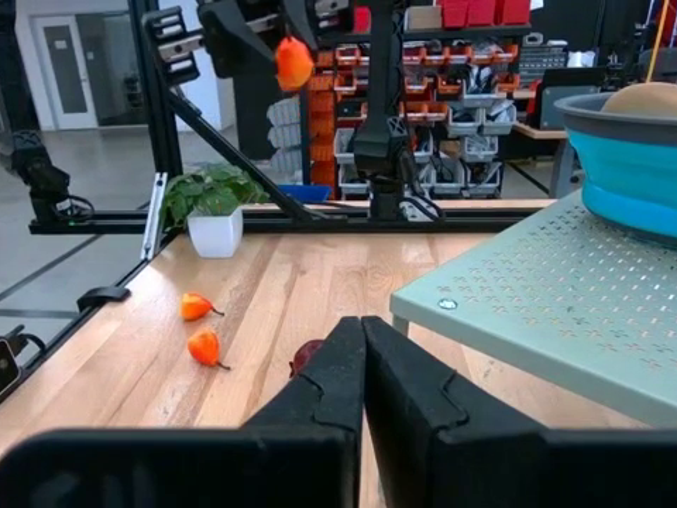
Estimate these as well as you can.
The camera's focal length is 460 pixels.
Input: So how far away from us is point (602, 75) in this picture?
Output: approx. 220 cm
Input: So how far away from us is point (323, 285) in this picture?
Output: approx. 59 cm
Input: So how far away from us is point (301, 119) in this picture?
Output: approx. 271 cm
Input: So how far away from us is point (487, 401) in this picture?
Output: approx. 7 cm
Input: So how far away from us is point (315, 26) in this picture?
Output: approx. 39 cm
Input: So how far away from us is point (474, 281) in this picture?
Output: approx. 26 cm
